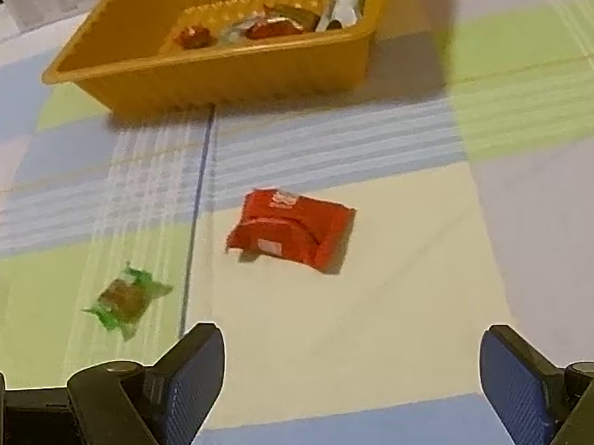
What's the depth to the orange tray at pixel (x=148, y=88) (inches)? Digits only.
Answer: 18.4
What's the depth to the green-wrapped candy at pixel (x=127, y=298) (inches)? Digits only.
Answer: 14.0
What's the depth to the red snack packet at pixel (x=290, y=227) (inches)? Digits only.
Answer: 13.7
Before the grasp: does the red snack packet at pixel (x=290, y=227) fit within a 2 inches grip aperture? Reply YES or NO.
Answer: YES.
